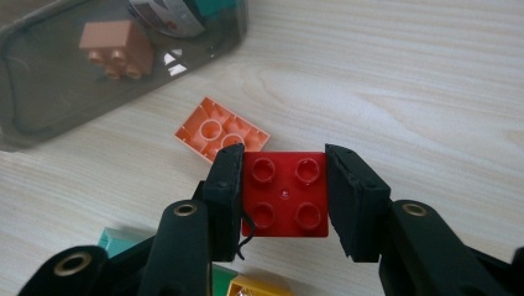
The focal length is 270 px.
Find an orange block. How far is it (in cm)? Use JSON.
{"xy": [115, 45], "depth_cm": 16.3}
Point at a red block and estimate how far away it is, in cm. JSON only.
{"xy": [284, 188], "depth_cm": 9.9}
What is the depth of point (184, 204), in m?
0.074
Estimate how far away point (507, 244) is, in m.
0.141
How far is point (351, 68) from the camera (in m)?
0.184
